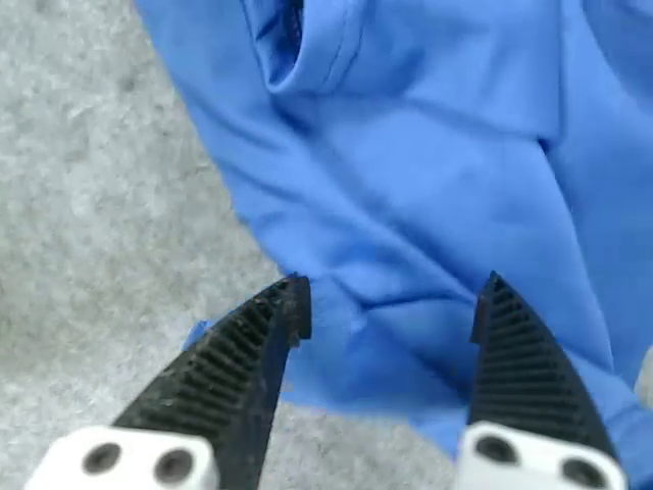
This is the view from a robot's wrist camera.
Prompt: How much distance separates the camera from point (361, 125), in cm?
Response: It's roughly 16.4 cm from the lens.

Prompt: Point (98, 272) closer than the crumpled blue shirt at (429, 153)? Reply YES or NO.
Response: NO

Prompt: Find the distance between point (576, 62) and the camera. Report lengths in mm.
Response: The camera is 152 mm from point (576, 62).

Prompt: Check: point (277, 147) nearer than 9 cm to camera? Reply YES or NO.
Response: NO

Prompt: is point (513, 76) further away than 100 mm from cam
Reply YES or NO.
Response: YES

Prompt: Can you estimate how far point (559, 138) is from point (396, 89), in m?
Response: Estimated: 0.057 m.

